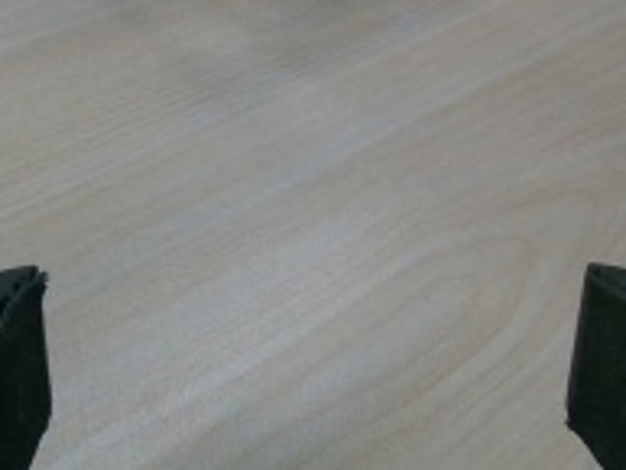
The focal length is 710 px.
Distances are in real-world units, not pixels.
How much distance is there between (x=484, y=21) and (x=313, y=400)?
0.522 feet

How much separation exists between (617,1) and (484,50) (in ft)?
0.243

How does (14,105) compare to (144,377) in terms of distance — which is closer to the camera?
(144,377)

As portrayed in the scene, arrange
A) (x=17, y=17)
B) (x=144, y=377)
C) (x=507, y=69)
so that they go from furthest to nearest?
(x=507, y=69) → (x=17, y=17) → (x=144, y=377)

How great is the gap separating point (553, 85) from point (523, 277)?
8.2 centimetres

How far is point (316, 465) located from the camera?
0.140 meters

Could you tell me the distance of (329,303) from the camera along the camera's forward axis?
16.5 centimetres

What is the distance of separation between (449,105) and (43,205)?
0.401 feet

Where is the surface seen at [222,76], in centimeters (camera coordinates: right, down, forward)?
(-2.7, -4.6, 20.5)

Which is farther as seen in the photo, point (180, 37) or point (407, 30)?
point (407, 30)

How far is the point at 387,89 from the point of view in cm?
21.6

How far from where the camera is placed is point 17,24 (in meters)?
0.200

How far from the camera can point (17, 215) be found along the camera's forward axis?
160 mm

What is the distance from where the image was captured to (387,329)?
16.4cm

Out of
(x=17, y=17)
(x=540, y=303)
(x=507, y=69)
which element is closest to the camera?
(x=540, y=303)

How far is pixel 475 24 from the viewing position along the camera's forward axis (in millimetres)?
247

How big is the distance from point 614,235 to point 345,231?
7.6cm

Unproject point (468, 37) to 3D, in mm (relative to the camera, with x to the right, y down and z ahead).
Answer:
(51, -66, 241)

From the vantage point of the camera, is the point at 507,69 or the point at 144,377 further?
the point at 507,69

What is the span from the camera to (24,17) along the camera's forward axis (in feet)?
0.664

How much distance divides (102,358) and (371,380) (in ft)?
0.191

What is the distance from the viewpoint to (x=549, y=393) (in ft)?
0.535

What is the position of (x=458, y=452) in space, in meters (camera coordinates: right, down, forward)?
(0.030, 0.046, 0.149)
